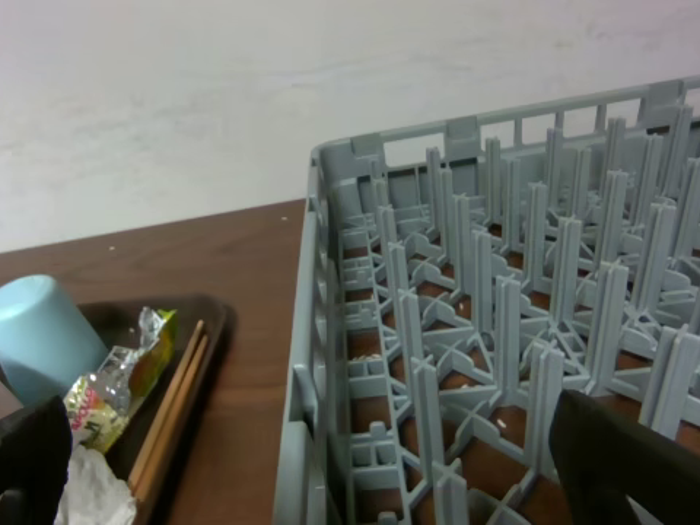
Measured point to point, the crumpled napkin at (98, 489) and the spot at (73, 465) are 1.1 in apart.
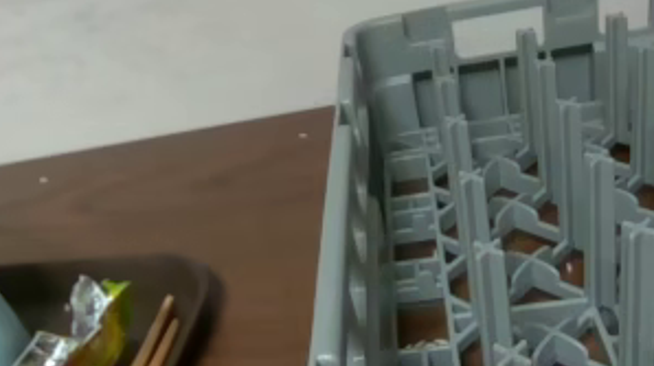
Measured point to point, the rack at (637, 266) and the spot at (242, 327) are 8.3 in apart.
